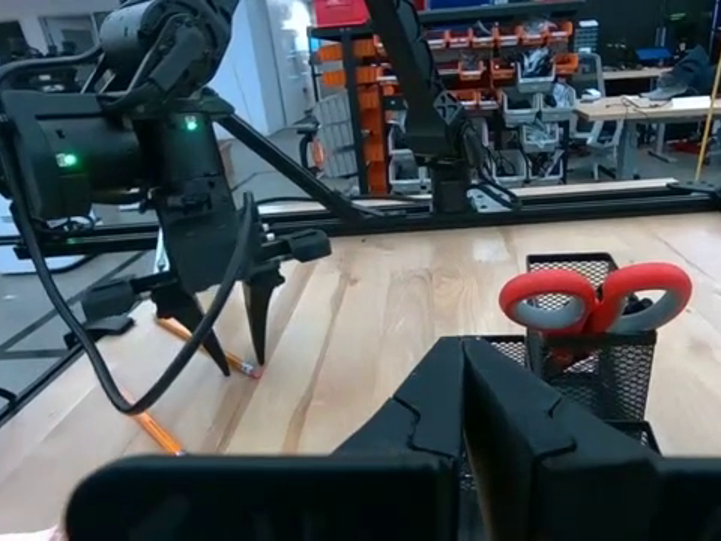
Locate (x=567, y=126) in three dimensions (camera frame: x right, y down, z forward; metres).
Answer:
(0.946, -0.657, 2.127)

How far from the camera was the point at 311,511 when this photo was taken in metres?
0.035

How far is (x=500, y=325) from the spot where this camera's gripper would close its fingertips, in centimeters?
33.8

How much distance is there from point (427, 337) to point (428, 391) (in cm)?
35.6

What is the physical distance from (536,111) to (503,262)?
172.7 cm

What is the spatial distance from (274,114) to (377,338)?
4.956m

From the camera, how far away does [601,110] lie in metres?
2.137

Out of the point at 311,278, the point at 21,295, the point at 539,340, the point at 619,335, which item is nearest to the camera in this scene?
the point at 619,335

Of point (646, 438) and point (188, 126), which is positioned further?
point (188, 126)

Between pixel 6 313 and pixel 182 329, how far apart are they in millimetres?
2759

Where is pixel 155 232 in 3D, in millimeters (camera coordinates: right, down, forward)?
(-305, -57, 760)

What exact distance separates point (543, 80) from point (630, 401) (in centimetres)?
206.1

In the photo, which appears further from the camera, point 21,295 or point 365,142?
point 21,295

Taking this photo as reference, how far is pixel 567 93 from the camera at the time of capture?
6.645 ft

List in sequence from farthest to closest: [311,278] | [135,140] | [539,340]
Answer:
[311,278] → [135,140] → [539,340]

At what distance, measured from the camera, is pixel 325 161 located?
2812 millimetres

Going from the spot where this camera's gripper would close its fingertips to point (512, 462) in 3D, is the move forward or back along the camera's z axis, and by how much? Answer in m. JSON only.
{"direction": "back", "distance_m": 0.043}

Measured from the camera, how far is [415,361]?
15.53 inches

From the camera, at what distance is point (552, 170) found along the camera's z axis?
223.3 centimetres

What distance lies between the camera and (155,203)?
35.9cm

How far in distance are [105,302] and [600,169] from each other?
312.6 centimetres

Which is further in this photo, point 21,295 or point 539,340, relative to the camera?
point 21,295

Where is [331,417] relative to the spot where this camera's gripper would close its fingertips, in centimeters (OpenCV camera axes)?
(-4.2, 8.5, 23.8)

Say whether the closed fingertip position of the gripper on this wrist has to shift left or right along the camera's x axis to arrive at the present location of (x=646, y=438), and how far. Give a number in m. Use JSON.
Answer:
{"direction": "right", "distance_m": 0.119}

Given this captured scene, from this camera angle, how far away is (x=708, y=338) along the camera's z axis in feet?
1.189

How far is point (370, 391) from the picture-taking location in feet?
1.200

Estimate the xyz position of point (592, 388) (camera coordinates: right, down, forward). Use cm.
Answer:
(12.3, 6.2, 24.4)
